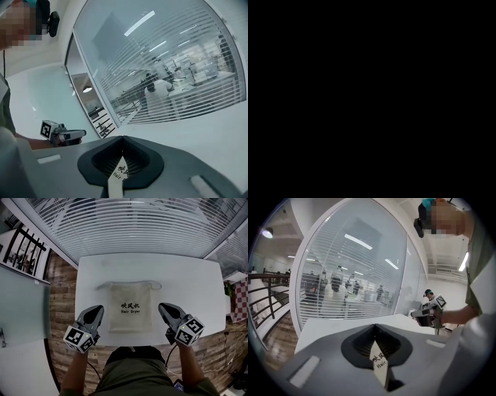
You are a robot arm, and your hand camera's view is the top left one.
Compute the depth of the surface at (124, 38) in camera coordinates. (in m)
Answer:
0.334 metres
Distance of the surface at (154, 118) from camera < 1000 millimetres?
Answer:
yes
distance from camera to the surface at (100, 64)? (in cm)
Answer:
50.2 centimetres
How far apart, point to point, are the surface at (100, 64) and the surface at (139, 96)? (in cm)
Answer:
38.0 centimetres
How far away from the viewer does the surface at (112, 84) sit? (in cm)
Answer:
50.3 centimetres
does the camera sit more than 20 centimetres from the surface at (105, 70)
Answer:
yes
